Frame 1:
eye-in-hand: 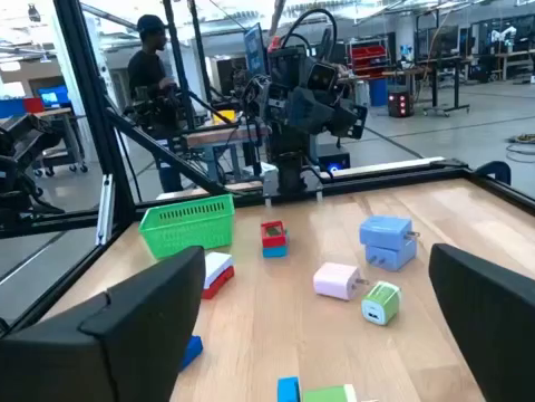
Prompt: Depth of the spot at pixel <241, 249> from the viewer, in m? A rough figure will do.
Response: ~0.6 m

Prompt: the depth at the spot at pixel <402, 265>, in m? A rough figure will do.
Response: ~0.5 m

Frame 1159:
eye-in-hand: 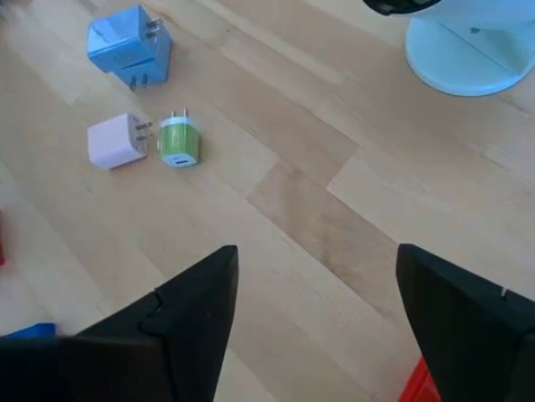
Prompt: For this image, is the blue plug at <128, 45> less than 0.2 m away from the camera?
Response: no

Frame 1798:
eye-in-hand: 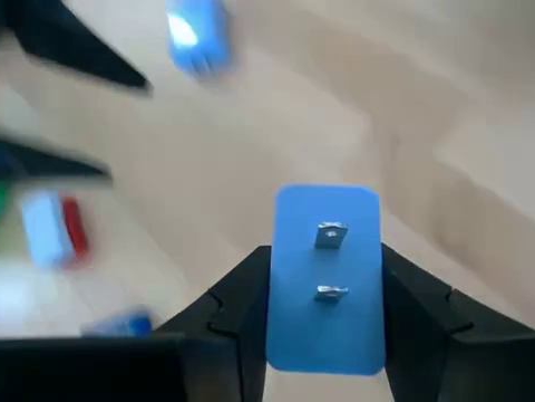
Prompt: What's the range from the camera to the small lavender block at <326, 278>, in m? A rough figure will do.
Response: ~0.1 m

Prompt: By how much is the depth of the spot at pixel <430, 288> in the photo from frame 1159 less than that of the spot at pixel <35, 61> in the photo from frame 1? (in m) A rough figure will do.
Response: 4.7 m

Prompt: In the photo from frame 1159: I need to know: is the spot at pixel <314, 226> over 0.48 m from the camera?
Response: no

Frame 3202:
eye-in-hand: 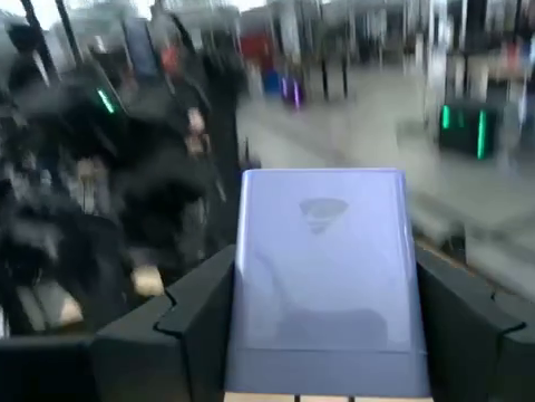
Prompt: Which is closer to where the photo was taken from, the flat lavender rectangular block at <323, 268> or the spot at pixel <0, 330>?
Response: the flat lavender rectangular block at <323, 268>

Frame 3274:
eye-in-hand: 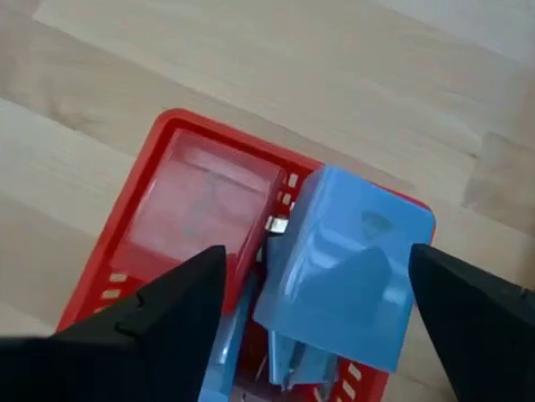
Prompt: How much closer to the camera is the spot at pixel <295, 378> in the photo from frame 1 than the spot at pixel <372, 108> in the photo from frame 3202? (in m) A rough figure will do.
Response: 4.4 m

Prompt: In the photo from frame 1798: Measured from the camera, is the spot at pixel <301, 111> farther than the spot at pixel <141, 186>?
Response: no

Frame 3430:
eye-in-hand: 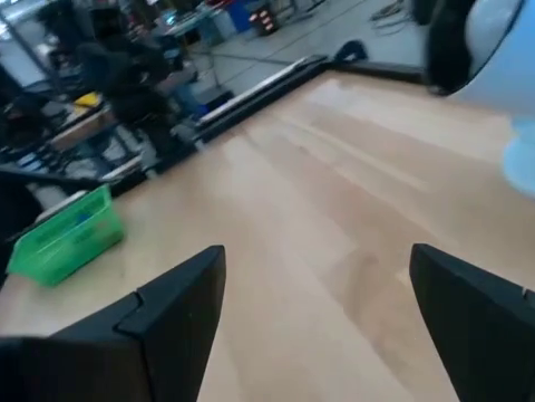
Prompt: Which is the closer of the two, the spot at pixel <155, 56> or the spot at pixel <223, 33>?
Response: the spot at pixel <155, 56>

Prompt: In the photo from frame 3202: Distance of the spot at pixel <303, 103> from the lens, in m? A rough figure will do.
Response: ~4.5 m

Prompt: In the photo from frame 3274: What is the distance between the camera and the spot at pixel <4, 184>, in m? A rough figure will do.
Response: ~0.2 m

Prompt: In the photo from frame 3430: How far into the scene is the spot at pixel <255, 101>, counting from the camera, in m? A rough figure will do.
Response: ~0.7 m

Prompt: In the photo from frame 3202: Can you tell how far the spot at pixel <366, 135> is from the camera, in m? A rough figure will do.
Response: ~4.2 m

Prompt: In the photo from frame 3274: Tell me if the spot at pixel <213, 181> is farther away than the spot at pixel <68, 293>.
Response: no

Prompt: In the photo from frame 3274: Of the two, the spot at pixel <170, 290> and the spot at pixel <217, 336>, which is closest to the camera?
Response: the spot at pixel <170, 290>

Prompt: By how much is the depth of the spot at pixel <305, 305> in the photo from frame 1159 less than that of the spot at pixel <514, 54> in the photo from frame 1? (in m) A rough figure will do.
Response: 4.2 m

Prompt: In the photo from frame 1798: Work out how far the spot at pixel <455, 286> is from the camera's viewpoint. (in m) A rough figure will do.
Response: ~0.2 m

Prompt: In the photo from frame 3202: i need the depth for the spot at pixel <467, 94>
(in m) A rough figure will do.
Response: ~3.4 m

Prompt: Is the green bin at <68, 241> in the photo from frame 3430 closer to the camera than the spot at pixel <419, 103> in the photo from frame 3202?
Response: yes

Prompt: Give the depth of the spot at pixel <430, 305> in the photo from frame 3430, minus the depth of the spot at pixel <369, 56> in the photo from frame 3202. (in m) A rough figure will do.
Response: -4.2 m

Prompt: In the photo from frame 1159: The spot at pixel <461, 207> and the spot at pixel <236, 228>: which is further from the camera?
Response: the spot at pixel <236, 228>

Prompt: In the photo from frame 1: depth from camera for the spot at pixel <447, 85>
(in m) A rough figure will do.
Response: ~5.0 m

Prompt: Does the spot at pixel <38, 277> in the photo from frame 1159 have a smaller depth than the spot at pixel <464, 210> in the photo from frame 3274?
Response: no

